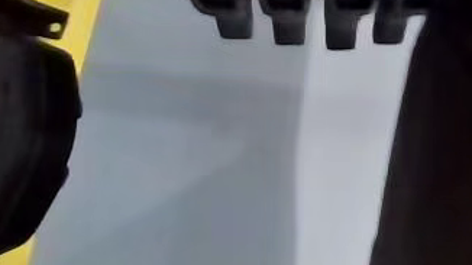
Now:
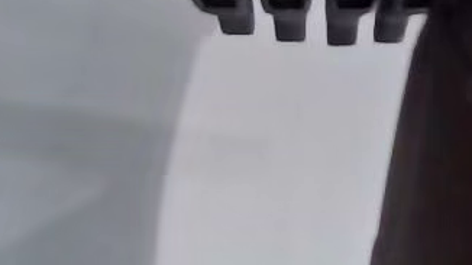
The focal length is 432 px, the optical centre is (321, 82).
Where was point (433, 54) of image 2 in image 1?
on the gripper
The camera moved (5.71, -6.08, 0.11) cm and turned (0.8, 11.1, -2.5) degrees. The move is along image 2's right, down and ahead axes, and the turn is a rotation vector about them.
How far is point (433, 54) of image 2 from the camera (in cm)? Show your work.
In image 1: it moves with the camera, so can't triangulate
Depth ≈ 6.2 cm
